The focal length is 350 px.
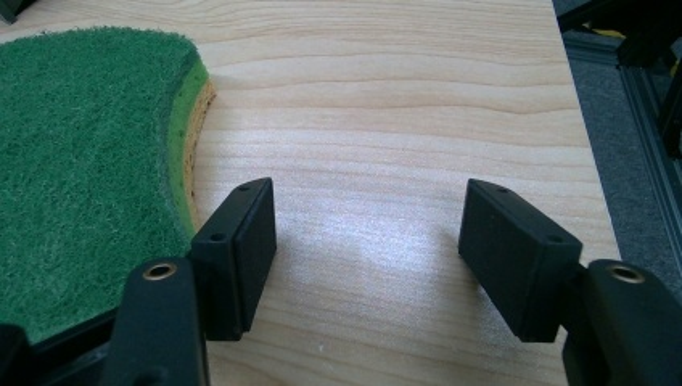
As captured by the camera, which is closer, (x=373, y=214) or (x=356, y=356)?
(x=356, y=356)

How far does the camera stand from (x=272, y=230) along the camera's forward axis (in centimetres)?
9.7

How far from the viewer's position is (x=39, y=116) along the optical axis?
9.7cm

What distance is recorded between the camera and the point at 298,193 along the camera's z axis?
11.8 cm

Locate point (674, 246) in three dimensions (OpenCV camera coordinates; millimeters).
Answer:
(800, 126, 828)

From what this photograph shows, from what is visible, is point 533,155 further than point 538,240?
Yes

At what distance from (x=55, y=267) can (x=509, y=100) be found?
154 mm

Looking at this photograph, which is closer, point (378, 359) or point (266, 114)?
point (378, 359)

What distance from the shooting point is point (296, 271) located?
10.5 centimetres

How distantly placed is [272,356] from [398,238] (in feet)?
0.16

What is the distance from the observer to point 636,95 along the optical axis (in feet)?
3.43

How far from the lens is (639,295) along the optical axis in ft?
0.19

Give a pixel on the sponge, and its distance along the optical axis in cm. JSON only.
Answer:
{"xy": [81, 169], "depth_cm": 8.9}

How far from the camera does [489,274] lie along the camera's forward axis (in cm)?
8.3

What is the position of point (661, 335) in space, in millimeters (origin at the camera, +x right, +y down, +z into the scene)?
(47, 21, 51)

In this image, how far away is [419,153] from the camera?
126 mm

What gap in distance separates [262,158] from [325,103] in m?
0.03

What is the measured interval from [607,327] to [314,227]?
0.08 meters
